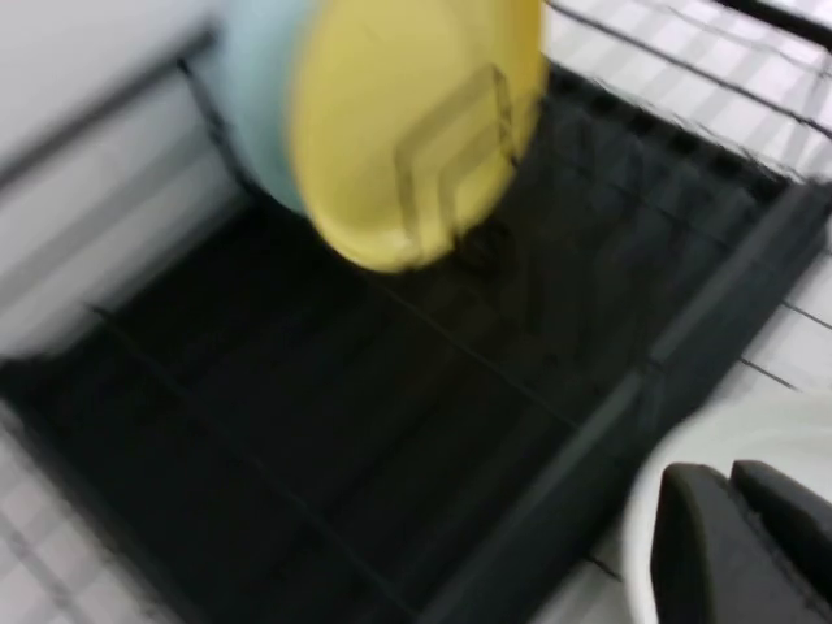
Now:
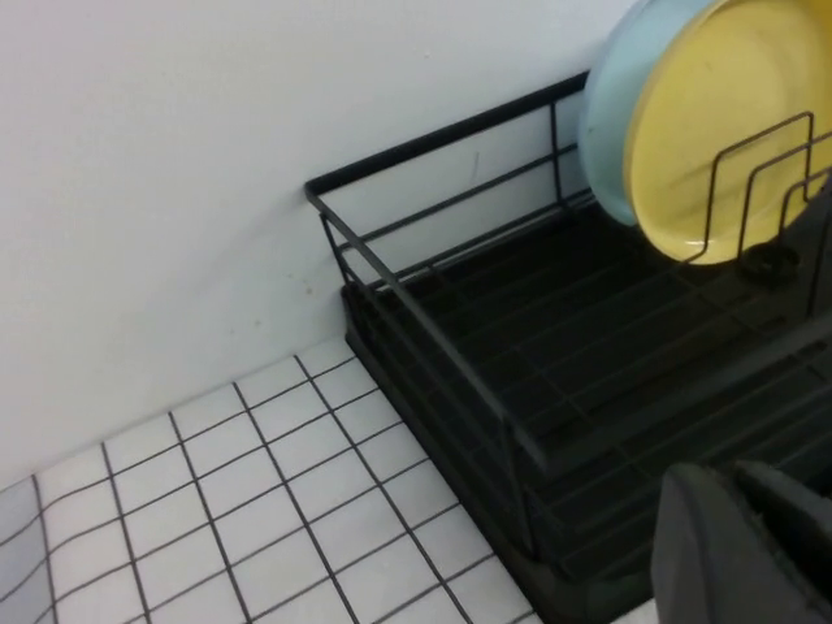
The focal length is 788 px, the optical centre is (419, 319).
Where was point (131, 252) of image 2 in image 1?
out of view
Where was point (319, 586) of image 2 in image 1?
out of view
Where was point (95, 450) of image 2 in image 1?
out of view
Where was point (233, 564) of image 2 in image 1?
out of view
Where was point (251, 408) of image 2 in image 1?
out of view
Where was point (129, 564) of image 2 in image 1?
out of view
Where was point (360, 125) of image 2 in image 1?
out of view
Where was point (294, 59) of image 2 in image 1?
out of view
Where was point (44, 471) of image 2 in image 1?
out of view
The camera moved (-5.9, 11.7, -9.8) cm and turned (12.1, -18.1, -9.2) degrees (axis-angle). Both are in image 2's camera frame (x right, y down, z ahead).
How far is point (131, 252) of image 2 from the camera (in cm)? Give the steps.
In image 1: out of view, so can't triangulate
Depth by eye ~ 50.6 cm
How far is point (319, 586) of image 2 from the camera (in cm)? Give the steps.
In image 1: out of view, so can't triangulate
Depth by eye ~ 44.2 cm
